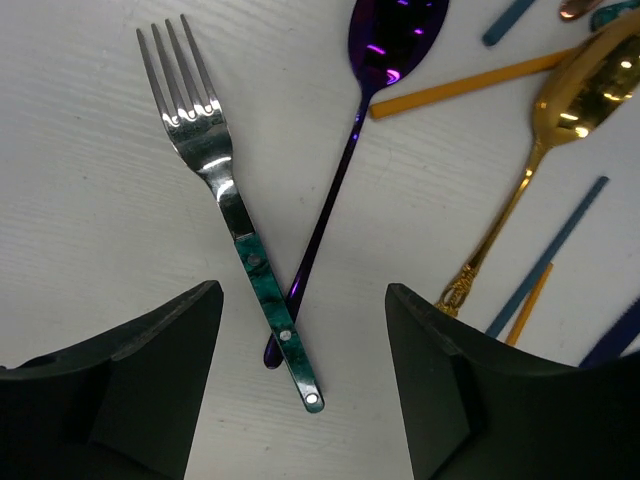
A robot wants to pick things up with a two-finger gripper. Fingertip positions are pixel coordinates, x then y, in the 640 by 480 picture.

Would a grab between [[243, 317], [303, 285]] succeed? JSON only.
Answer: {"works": true}

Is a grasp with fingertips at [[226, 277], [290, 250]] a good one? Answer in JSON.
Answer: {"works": true}

